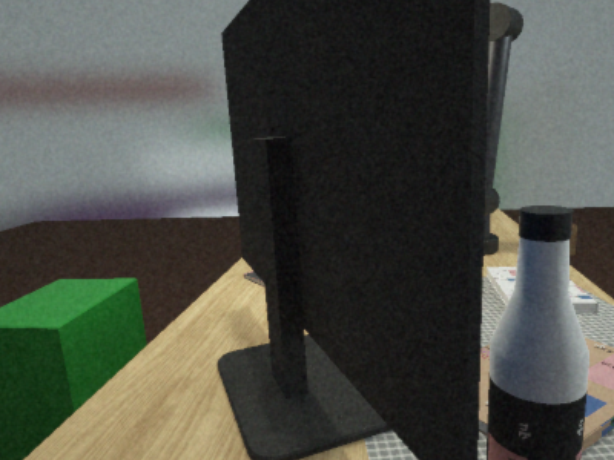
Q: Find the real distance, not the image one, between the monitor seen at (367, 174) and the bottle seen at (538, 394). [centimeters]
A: 17.4
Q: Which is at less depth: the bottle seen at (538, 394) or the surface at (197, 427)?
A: bottle seen at (538, 394)
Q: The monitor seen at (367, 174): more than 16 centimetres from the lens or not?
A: yes
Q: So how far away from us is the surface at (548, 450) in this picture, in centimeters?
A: 28.6
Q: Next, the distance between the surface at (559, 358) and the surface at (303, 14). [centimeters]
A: 31.2
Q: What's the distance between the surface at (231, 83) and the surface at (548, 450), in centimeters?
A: 58.4
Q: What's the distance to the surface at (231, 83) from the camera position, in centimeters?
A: 67.3
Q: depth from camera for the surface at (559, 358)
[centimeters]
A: 27.4
